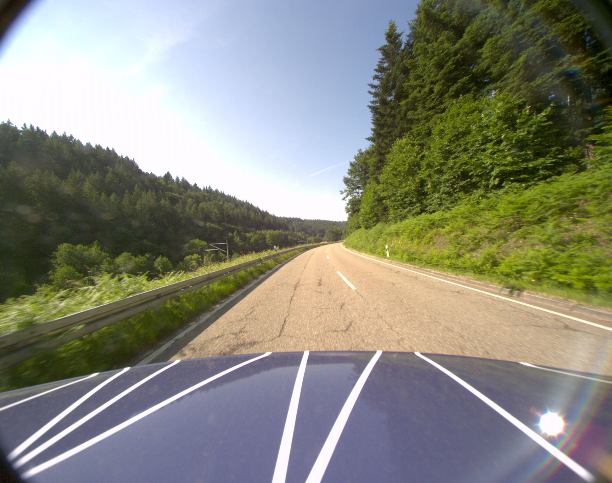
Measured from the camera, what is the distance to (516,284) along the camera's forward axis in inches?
232

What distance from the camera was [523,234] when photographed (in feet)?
24.6

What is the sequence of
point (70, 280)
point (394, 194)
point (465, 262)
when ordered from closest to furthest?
point (465, 262) < point (394, 194) < point (70, 280)

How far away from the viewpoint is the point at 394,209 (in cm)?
2220

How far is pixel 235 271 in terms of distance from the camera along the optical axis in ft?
26.2

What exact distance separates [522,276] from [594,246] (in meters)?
1.72

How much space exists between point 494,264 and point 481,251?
1.57 m

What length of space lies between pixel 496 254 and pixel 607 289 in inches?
127

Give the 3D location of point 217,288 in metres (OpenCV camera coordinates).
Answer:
(-2.92, 1.45, 7.00)

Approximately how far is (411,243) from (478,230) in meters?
5.23

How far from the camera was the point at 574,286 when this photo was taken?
457 centimetres

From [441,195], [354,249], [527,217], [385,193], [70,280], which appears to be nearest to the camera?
[527,217]

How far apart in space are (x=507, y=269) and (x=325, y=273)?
24.3ft

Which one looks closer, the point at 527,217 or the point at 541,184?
the point at 527,217

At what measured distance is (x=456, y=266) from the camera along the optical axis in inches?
353

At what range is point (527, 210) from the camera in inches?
282

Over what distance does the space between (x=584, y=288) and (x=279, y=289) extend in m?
7.48

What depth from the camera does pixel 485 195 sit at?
1229 cm

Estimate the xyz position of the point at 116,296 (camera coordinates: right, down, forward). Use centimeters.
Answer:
(-359, 99, 406)

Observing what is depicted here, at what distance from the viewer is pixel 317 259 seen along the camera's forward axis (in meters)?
21.0

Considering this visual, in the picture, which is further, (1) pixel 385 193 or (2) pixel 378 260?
(1) pixel 385 193

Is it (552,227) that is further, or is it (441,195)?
(441,195)

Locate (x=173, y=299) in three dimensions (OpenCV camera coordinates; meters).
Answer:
(-2.82, 1.17, 4.52)
